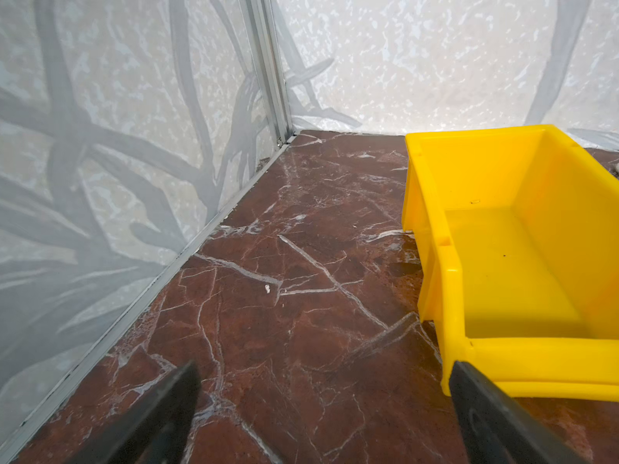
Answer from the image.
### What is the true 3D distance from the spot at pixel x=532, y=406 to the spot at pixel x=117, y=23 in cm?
~43.1 cm.

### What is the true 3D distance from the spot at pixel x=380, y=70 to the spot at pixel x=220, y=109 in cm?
~24.1 cm.

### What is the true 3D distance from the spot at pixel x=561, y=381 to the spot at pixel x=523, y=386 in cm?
~1.8 cm.

